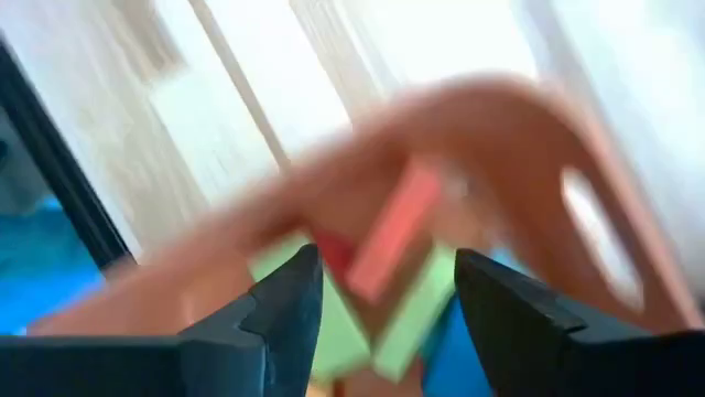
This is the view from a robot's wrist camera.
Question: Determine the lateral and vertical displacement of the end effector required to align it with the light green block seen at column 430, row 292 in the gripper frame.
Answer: 2.2 centimeters right; 3.9 centimeters down

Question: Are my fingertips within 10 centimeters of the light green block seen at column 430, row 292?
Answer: yes

